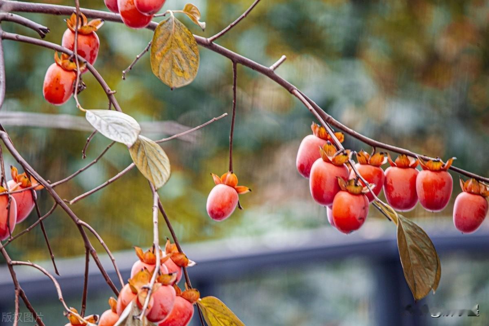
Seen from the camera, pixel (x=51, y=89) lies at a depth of 58.9 centimeters.
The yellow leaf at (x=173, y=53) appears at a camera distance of 56.5 centimeters.
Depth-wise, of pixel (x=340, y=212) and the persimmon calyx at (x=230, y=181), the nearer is pixel (x=340, y=212).
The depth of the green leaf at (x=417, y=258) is 55.8 centimeters.
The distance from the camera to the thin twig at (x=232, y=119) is 62.4 centimeters.
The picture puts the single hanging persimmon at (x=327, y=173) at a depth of 56.9 centimeters.
